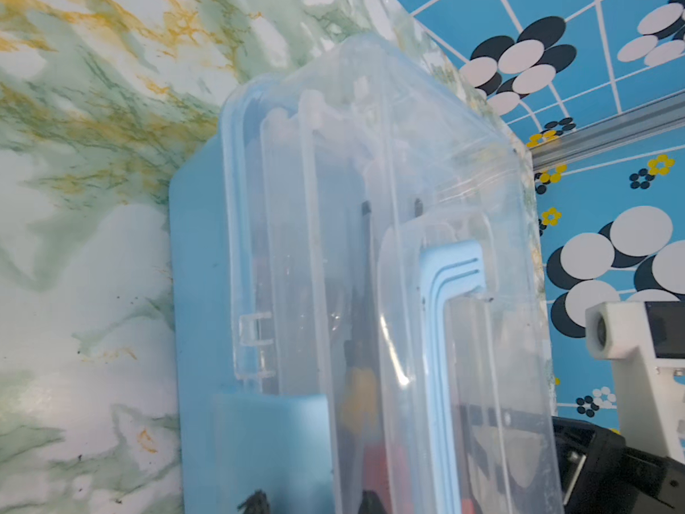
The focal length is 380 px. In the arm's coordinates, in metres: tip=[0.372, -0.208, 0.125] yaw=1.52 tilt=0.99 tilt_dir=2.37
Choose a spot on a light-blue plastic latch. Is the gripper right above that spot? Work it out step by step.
Light-blue plastic latch: at (279, 469)
Going straight down, the gripper lands at: (309, 512)
Offset right in the image ≈ -0.005 m
Offset up in the image ≈ 0.009 m
Image right, in the arm's axes = (cos(yaw), sin(yaw)) = (cos(1.52), sin(1.52)) = (0.051, 0.999)
Image up, in the arm's axes = (-sin(yaw), cos(yaw)) = (-0.999, 0.051)
Move = offset right × image right + offset up × image up = -0.005 × (0.051, 0.999) + 0.009 × (-0.999, 0.051) = (-0.009, -0.005) m
New position = tip + move = (0.372, -0.208) + (-0.009, -0.005) = (0.363, -0.213) m
Length of the move = √((-0.009)² + (-0.005)²) = 0.010 m
Lined up (within 0.02 m)? 0.010 < 0.02, so yes
